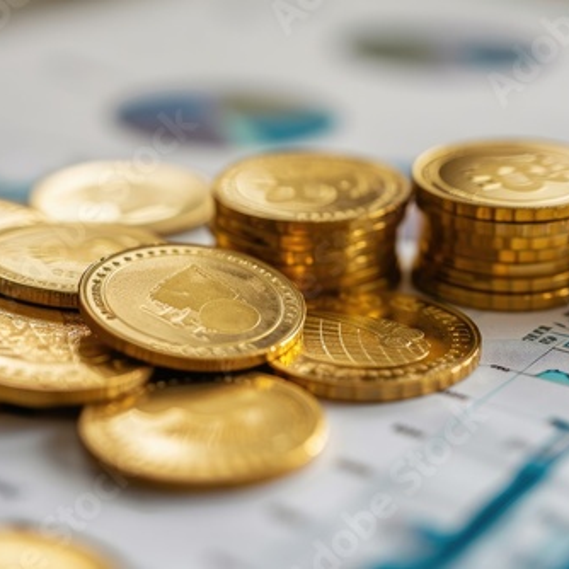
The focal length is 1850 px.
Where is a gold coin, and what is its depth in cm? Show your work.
Pixel: (206, 431)
Endpoints: (80, 436), (324, 425)
Span in the image = sqrt((324 - 80)^2 + (436 - 425)^2) = 244 px
Physical span: about 2.6 cm
Distance from the camera = focal length * physical span / span in the image = 1850 * 2.6 / 244 = 19.7 cm
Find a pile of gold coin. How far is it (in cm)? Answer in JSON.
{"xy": [508, 224], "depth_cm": 22.5}
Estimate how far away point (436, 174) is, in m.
0.235
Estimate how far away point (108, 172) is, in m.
0.266
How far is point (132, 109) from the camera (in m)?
0.306
